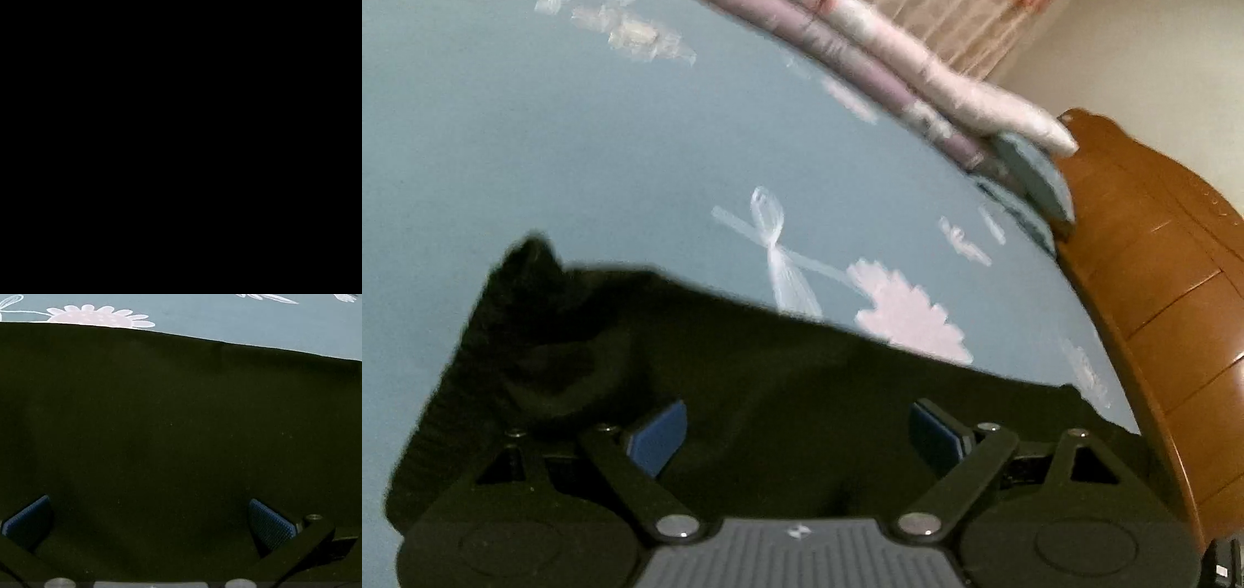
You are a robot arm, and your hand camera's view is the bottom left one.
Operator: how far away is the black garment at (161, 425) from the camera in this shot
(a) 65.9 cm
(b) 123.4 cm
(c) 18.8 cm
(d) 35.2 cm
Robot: c
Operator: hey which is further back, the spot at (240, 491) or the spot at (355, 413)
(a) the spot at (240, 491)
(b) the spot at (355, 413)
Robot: b
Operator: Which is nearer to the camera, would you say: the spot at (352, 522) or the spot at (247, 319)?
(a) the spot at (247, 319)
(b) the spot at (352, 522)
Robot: b
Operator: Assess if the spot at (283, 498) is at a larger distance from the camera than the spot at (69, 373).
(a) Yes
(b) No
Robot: b
